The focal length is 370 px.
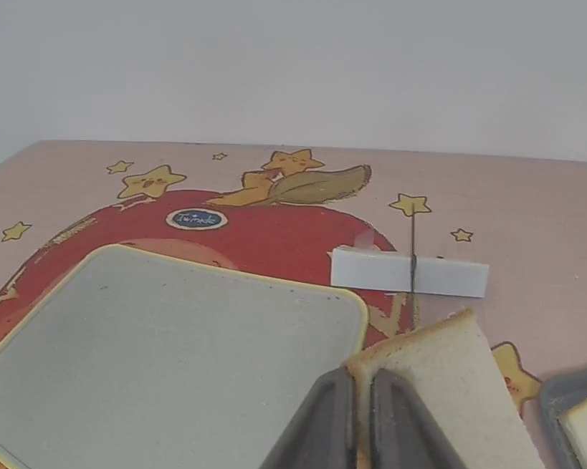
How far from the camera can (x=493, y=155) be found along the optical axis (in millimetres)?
431

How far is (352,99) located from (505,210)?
0.23 metres

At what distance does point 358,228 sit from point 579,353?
20.9 centimetres

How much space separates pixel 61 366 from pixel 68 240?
0.538 ft

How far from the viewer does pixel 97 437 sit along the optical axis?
0.20 metres

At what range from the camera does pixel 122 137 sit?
0.57 metres

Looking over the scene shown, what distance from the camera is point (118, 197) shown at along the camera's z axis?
431mm

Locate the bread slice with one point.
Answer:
(461,445)

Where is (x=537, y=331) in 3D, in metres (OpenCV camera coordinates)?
(0.166, 0.073, 0.223)

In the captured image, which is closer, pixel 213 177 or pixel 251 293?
pixel 251 293

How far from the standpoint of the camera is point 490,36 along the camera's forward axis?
0.35 metres

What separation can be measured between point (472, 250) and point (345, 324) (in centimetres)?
13.5

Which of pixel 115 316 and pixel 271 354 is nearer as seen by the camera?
pixel 271 354

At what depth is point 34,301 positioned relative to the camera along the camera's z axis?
300 millimetres

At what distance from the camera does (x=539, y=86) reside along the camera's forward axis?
0.36 m

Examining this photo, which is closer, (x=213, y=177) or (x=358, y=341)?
(x=358, y=341)

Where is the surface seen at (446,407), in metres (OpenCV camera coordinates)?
(0.038, 0.046, 0.088)

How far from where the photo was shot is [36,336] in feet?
0.87
